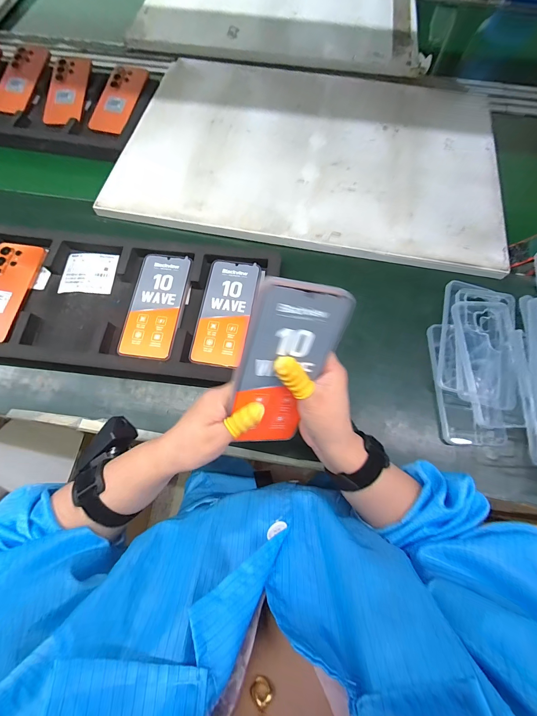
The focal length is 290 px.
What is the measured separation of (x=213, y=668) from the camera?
16.2cm

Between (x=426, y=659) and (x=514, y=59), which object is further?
(x=514, y=59)

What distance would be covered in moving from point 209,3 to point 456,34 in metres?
0.72

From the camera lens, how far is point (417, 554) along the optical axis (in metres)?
0.26

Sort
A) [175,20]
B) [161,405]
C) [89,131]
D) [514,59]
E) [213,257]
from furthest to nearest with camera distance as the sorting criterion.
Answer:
[514,59]
[175,20]
[89,131]
[213,257]
[161,405]

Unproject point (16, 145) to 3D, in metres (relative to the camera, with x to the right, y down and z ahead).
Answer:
(-0.506, -0.427, 0.588)

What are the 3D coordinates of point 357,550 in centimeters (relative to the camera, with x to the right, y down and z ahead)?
(6.9, 14.8, 22.6)

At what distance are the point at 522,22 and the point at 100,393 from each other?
1466mm

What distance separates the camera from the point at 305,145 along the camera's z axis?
0.56 m

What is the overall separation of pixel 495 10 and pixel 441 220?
863 mm

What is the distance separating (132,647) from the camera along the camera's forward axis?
0.18 m

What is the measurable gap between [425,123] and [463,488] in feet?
2.20

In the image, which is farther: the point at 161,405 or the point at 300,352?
the point at 161,405

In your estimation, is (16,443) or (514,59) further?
(514,59)

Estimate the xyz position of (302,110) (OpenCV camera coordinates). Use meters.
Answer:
(0.069, -0.506, 0.599)

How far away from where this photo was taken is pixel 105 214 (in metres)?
0.51

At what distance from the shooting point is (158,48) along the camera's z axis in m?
0.69

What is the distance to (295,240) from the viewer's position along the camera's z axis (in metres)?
0.48

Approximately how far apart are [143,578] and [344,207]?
562mm

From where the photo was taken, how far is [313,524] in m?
0.27

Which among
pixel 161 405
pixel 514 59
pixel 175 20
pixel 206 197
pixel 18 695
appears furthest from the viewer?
pixel 514 59

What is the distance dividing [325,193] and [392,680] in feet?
1.93

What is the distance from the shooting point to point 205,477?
0.57m
